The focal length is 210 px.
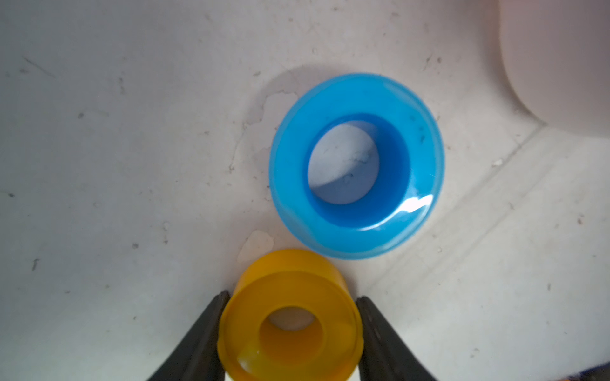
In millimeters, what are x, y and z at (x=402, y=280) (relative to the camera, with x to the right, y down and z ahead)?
(47, 40, 98)

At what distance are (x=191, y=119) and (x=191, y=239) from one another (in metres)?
0.05

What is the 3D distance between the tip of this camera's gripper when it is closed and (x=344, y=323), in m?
0.02

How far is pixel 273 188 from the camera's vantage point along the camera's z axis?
67 millimetres

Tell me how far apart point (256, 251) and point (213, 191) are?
30mm

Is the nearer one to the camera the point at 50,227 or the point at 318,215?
the point at 318,215

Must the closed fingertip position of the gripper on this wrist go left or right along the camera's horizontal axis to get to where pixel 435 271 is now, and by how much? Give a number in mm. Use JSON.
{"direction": "right", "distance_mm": 62}

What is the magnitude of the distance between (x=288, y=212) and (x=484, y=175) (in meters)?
0.08

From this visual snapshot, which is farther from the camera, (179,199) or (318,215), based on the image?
(179,199)

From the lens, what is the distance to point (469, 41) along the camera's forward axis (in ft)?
0.26

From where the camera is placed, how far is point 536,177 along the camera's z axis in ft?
0.29

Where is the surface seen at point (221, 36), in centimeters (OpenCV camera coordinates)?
(-2.9, -5.2, 7.8)

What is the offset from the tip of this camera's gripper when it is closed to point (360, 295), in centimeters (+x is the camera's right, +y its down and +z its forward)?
(2.8, -0.4, 0.4)

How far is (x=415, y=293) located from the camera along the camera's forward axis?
10.0 cm

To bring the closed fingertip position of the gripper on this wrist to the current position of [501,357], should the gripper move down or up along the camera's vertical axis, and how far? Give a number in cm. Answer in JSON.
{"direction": "down", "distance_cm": 3.0}

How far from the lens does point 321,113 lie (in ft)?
0.21

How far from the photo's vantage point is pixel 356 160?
8.7 centimetres

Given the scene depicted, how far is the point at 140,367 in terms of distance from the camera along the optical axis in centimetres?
10.5

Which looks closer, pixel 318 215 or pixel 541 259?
pixel 318 215

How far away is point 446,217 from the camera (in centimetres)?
9.3

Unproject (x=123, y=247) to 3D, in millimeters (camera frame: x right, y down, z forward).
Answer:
(-77, 24, 93)

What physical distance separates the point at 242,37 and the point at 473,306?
149 mm

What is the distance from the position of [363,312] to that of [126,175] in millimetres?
108

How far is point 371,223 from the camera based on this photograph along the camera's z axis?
70 millimetres

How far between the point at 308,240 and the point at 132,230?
7.7cm
